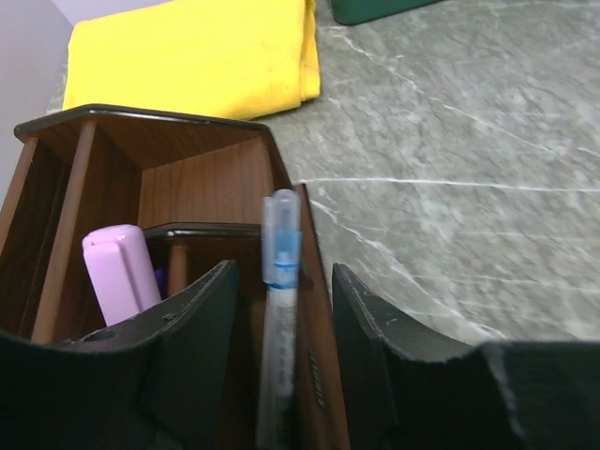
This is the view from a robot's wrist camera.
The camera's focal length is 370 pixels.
<question>What is the remaining forward travel for the fingers to reach the dark brown wooden organiser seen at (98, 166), in mm? Roughly is fine.</question>
<answer>Around 62 millimeters to go.</answer>
<question>how much to nudge the hand left or right for the light purple marker
[mm] Roughly is fine.</question>
<answer>Roughly 65 millimeters left.</answer>
<question>Is the dark brown wooden organiser left or right of the gripper, and by how much, in mm? Roughly is fine.</question>
<answer>Close to 99 millimeters left.</answer>
